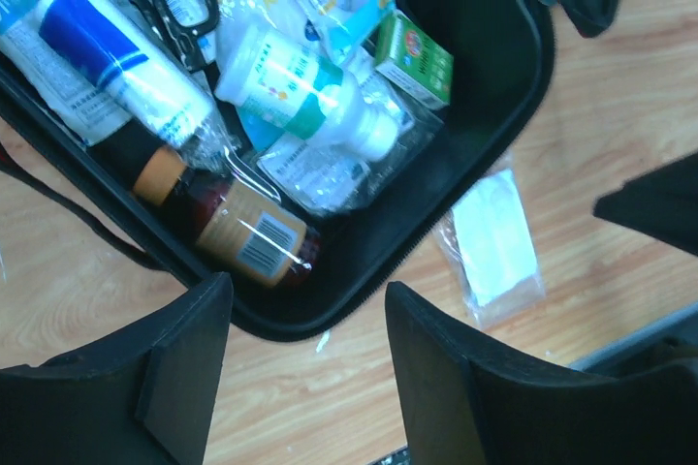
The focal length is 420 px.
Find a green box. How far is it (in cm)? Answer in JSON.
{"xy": [414, 62], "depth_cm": 24.9}
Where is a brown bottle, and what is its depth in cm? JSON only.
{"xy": [220, 215], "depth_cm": 20.7}
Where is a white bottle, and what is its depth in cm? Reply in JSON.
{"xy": [279, 81], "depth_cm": 20.5}
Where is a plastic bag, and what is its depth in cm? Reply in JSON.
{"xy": [482, 232], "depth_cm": 31.9}
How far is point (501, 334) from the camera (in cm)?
33.3
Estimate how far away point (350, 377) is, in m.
0.29
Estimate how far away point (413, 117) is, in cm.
27.5
